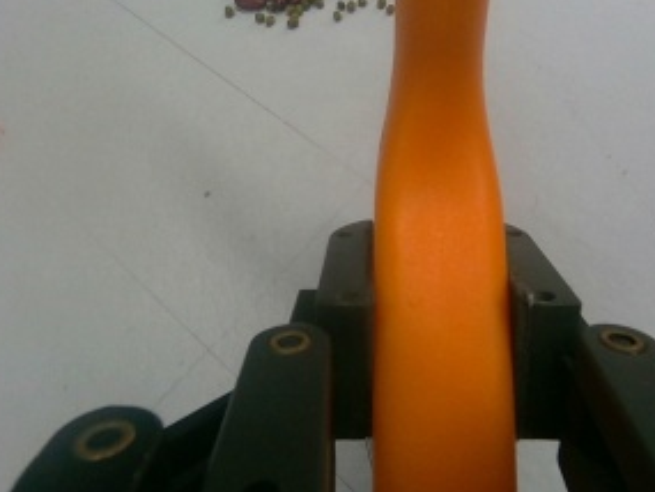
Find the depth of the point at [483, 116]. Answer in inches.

3.7 in

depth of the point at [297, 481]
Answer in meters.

0.049 m

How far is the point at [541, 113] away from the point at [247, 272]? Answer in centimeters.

14.5 cm

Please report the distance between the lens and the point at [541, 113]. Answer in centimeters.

21.3 cm

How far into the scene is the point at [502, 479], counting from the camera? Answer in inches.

2.8 in

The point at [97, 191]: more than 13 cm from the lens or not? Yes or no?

Yes

